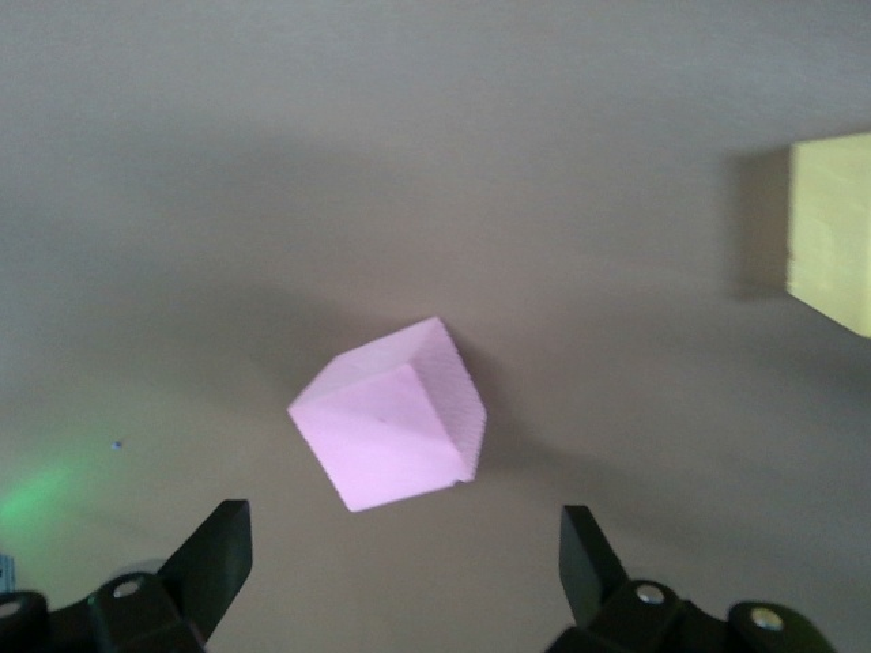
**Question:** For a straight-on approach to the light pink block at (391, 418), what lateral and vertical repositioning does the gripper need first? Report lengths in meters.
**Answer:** 0.010 m to the left, then 0.020 m up.

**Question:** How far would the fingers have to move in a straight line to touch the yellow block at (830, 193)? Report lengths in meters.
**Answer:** About 0.193 m.

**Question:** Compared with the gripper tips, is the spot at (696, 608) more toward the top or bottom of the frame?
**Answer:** Bottom.

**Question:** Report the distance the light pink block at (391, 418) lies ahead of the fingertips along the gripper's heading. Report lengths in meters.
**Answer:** About 0.062 m.

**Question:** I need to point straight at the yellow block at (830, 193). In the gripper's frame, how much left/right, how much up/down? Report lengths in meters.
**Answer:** 0.154 m to the right, then 0.110 m up.

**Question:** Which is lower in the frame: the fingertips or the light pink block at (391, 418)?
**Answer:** The fingertips.

